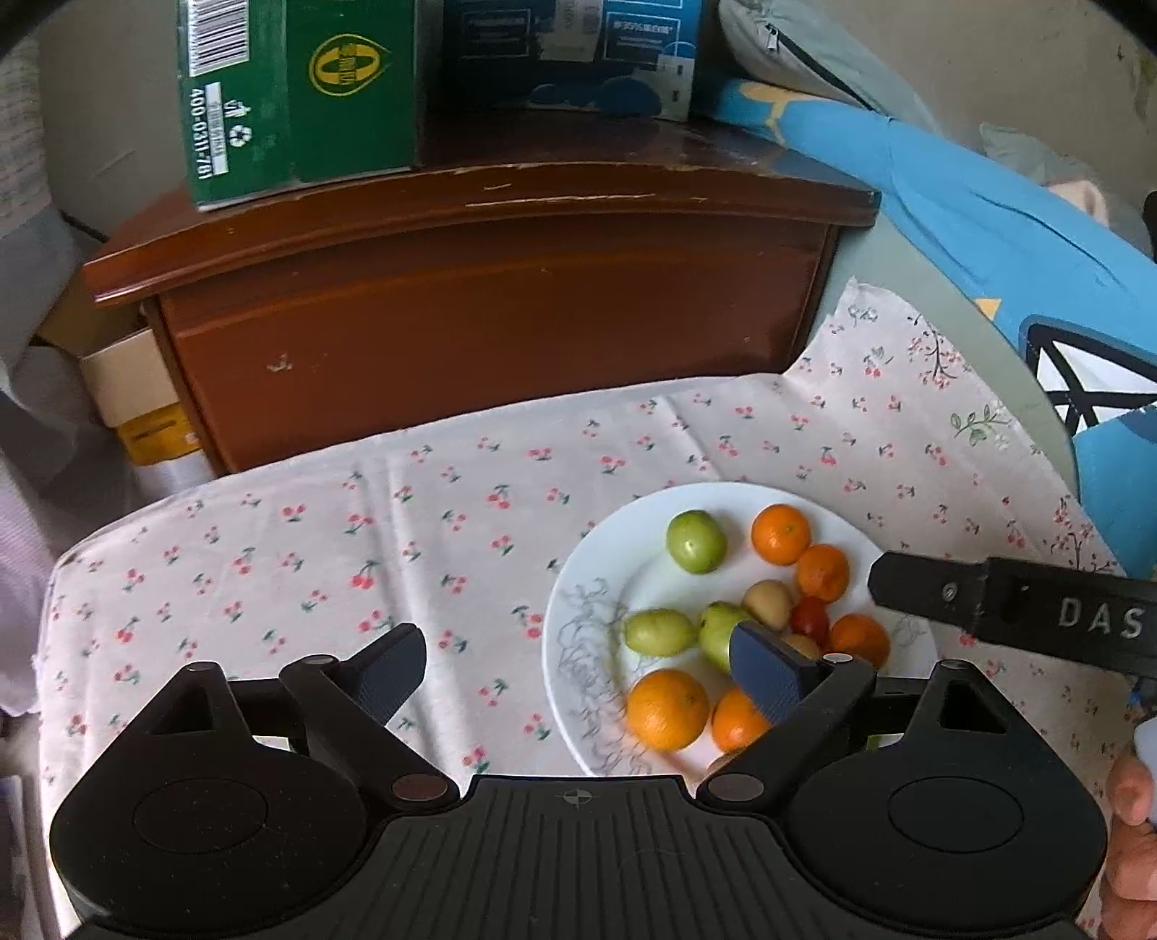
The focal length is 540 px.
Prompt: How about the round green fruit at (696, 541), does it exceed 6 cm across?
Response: no

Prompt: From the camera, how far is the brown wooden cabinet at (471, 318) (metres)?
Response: Estimated at 0.295 m.

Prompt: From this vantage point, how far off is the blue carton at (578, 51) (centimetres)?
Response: Its depth is about 36.0 cm.

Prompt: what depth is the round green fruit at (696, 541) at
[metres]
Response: Roughly 0.262 m.

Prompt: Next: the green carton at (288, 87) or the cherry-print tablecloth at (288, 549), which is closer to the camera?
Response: Going with the green carton.

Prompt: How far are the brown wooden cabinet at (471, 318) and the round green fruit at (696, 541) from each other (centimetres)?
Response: ~17.6 cm

